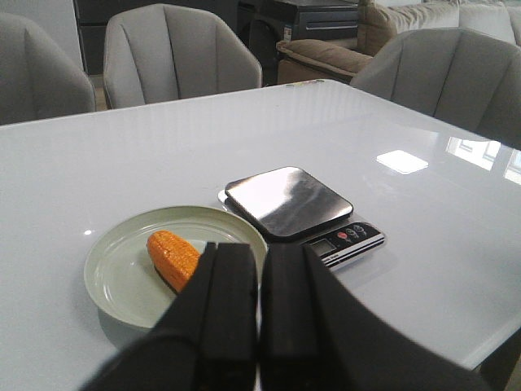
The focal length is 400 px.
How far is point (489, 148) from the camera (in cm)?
82.5
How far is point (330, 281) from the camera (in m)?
0.089
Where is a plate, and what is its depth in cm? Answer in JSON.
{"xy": [124, 284], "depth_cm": 42.8}
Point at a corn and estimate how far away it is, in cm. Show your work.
Pixel: (174, 257)
Endpoints: (158, 270), (187, 242)
Span in the image = sqrt((187 - 158)**2 + (270 - 242)**2) = 40 px
True span ~ 4.2 cm
Distance from the camera = focal length * true span / span in the image = 400 * 4.2 / 40 = 42.0 cm
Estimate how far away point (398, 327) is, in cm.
41.5
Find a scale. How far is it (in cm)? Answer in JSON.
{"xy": [291, 208], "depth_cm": 52.4}
